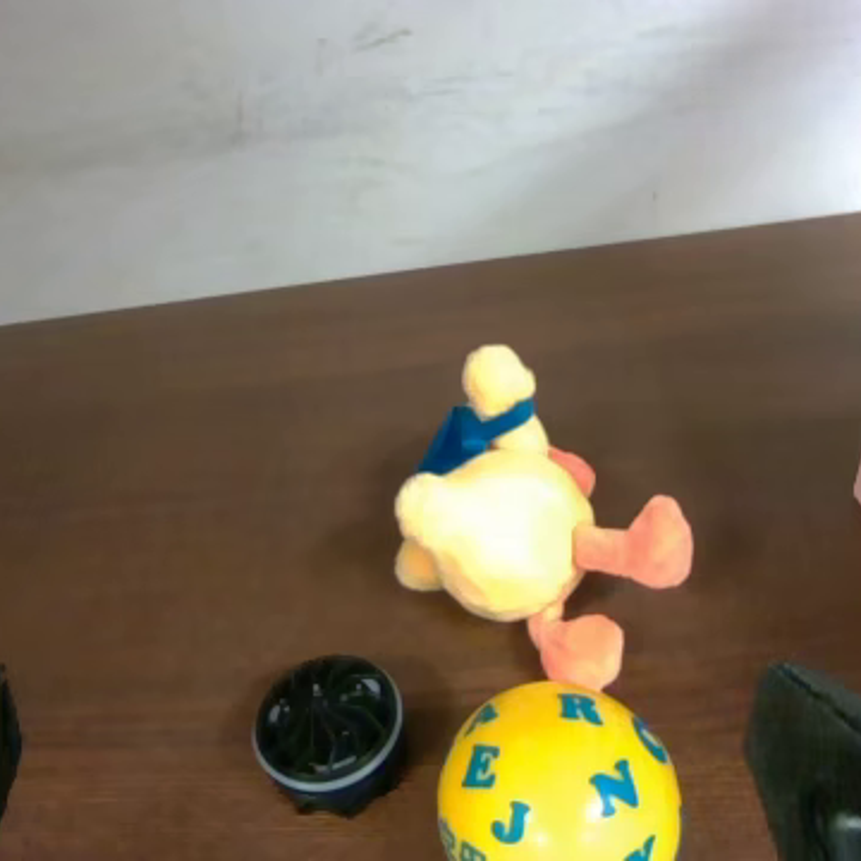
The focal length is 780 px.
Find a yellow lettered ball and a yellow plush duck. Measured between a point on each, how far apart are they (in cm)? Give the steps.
Yellow lettered ball: pixel (558, 780), depth ≈ 20.6 cm
Yellow plush duck: pixel (505, 541), depth ≈ 28.5 cm
Offset across the image ≈ 5.3 cm
Depth offset = 28.5 - 20.6 = 7.9 cm
Straight-line distance = √(offset across the image² + depth offset²) = √(5.3² + 7.9²) = 9.5 cm
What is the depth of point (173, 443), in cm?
46.8
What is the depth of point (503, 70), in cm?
53.6
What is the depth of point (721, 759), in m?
0.254
